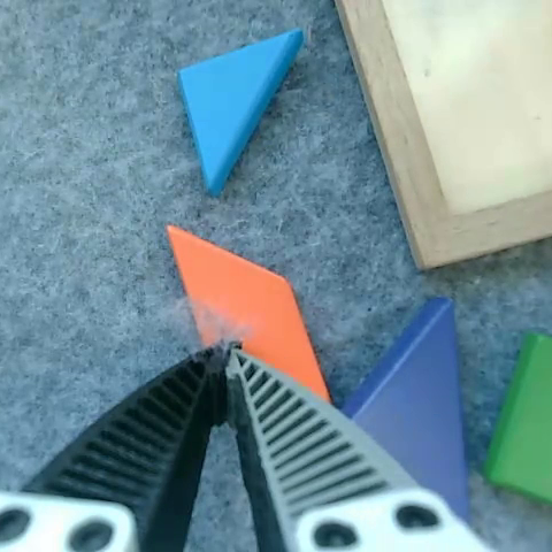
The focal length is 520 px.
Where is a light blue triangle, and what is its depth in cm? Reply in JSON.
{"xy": [228, 91], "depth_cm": 13.4}
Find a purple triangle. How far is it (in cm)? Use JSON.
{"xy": [406, 403], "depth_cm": 11.6}
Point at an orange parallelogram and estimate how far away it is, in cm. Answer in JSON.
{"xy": [240, 299], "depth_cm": 12.8}
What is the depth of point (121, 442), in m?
0.092
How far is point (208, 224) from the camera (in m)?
0.141
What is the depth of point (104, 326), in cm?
14.3
